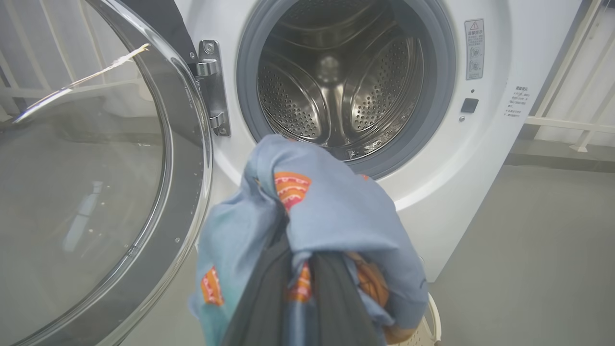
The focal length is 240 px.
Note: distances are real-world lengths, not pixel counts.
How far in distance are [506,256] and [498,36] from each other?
646 mm

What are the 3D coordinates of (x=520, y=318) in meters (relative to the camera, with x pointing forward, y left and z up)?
(0.505, -0.482, -0.340)

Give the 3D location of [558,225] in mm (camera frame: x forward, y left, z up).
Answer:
(781, -876, -199)

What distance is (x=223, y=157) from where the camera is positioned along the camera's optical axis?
0.397 metres

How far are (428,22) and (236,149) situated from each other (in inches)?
12.95

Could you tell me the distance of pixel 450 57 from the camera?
1.044 feet

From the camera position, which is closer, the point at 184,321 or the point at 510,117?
the point at 510,117

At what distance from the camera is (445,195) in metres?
0.420

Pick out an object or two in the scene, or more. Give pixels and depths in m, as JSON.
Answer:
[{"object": "soft blue garment", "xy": [331, 212], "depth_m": 0.084}]

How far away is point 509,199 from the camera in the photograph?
35.45 inches

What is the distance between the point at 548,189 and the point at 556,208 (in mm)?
157

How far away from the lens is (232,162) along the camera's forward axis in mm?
403

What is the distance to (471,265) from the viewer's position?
63.1 cm

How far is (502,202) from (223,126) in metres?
1.039

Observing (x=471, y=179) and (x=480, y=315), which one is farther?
(x=480, y=315)

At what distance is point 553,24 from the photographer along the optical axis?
0.923 ft

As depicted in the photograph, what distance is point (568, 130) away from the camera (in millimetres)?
1171

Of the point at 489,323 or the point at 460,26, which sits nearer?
the point at 460,26
